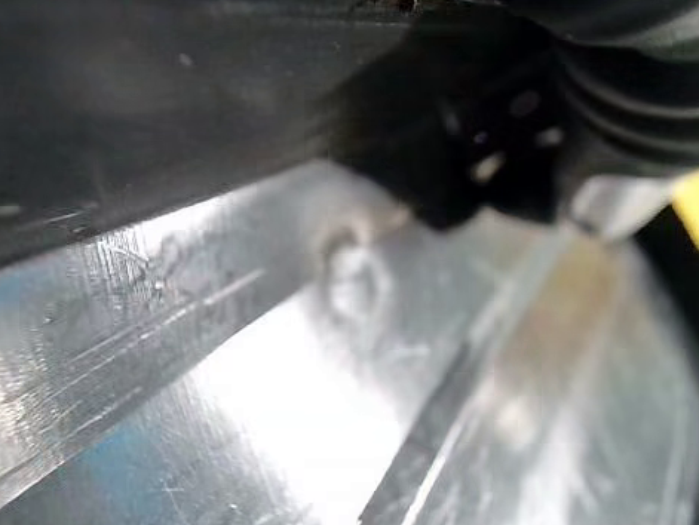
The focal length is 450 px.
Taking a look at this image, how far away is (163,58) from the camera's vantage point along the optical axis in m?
0.070

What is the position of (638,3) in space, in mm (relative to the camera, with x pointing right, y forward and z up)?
(37, 59, 33)

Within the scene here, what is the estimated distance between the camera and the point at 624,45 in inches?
2.59

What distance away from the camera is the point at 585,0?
0.061 m

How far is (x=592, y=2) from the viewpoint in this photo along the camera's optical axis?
0.199 ft

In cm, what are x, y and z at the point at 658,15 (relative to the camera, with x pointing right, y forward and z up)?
(3.9, 5.9, 3.2)

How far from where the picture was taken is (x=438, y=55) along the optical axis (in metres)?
0.111

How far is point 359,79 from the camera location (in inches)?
3.71

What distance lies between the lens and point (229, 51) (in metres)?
0.076

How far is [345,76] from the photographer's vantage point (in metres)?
0.092

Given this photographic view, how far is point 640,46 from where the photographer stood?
2.65 inches
